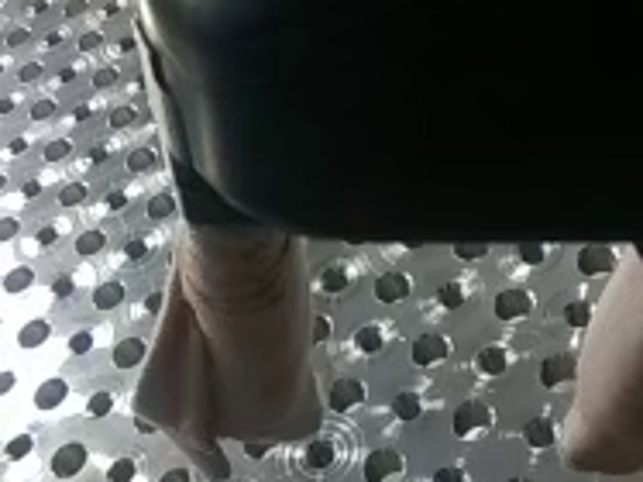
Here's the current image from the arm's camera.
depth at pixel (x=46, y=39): 33.3 centimeters
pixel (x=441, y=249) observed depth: 23.1 centimeters
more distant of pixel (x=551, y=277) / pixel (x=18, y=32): Pixel (x=18, y=32)
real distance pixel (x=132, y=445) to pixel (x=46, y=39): 15.7 centimeters
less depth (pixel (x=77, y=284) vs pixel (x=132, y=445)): Pixel (x=132, y=445)
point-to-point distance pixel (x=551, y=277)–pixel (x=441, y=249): 2.7 centimeters
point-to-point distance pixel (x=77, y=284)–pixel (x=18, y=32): 11.4 centimeters
